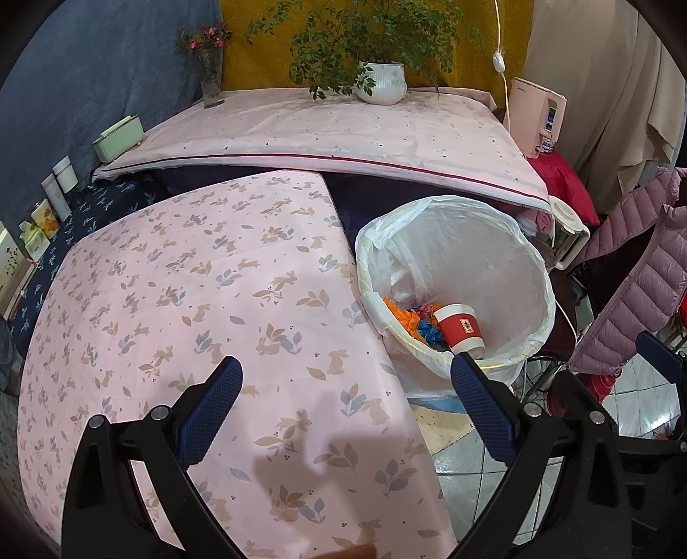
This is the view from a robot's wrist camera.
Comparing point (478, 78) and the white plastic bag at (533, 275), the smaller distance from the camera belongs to the white plastic bag at (533, 275).
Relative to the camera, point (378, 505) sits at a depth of 147 millimeters.
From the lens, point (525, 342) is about 214 millimeters away.
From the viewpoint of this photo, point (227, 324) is 257 millimeters away.
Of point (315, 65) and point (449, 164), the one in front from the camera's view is point (449, 164).
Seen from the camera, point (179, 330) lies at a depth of 251 millimeters.
